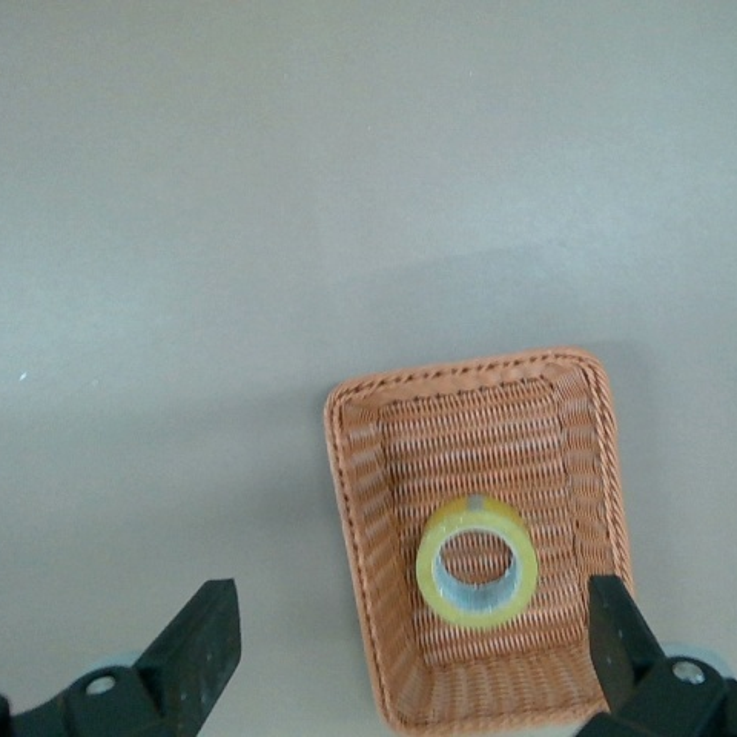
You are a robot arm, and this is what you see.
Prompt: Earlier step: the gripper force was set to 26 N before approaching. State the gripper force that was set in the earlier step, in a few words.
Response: 26 N

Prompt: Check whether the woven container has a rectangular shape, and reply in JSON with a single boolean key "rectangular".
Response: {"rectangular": true}

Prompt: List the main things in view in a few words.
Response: Wicker basket, tape roll, gripper fingers, grey surface

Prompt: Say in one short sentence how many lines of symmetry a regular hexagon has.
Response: A regular hexagon has six lines of symmetry.

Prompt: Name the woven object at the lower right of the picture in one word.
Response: Basket

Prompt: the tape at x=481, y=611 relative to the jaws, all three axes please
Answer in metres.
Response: 0.040 right, 0.207 down, 0.363 forward

